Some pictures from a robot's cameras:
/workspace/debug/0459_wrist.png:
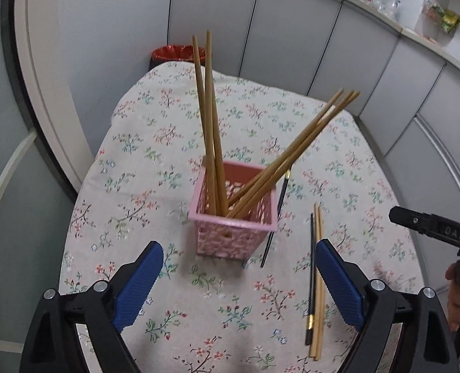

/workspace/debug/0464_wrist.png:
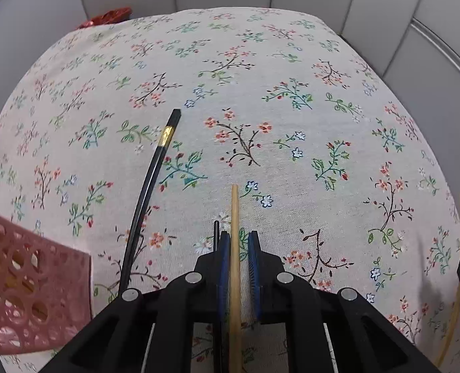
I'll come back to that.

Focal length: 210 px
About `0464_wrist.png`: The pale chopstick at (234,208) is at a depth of 5 inches.
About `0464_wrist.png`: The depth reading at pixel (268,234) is 5 inches.
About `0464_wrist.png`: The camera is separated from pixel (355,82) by 8 inches.
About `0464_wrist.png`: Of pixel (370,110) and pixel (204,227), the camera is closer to pixel (204,227).
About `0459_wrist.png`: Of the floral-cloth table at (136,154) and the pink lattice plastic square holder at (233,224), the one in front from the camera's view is the pink lattice plastic square holder.
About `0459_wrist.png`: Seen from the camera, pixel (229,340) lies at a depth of 7 inches.
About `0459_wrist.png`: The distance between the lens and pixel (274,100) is 20 inches.
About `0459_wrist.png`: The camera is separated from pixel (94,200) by 10 inches.
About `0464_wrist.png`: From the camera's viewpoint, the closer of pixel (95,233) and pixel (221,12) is pixel (95,233).
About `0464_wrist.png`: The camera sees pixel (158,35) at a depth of 9 inches.
